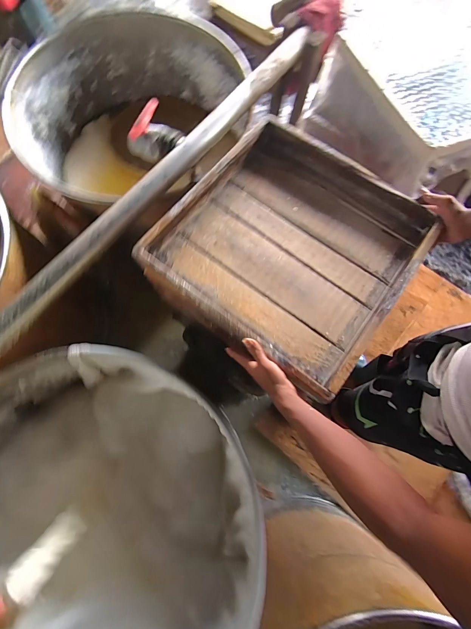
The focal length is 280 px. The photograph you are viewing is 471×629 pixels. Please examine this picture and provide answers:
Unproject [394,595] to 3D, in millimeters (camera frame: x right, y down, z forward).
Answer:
(340, 600, 602)

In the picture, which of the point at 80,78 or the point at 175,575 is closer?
the point at 175,575

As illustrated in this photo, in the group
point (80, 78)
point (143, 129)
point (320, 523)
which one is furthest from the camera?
point (80, 78)

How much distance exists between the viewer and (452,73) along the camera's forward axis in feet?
2.519

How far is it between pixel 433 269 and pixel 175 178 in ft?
4.937

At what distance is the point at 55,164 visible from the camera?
110.1 centimetres

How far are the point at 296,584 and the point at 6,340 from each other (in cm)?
89.7

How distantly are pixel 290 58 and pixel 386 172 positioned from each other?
50.1 cm

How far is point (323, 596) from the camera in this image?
2.082 feet

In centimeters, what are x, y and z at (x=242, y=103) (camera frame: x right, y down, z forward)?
(2.1, -62.3, 83.0)

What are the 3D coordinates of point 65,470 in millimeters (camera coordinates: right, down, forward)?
(-450, 411, 744)

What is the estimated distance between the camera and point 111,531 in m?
0.722

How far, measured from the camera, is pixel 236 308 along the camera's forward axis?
63.4 cm

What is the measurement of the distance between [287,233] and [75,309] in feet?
3.206

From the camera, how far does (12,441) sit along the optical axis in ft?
2.540

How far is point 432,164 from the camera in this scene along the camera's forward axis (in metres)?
0.734

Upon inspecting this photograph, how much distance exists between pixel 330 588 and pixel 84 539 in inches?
23.44

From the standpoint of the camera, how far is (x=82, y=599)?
650 mm

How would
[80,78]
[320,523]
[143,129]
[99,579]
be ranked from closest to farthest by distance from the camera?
[99,579] → [143,129] → [320,523] → [80,78]

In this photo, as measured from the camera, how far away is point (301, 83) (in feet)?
3.414

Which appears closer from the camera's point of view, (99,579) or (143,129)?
(99,579)

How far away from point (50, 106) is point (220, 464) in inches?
57.26
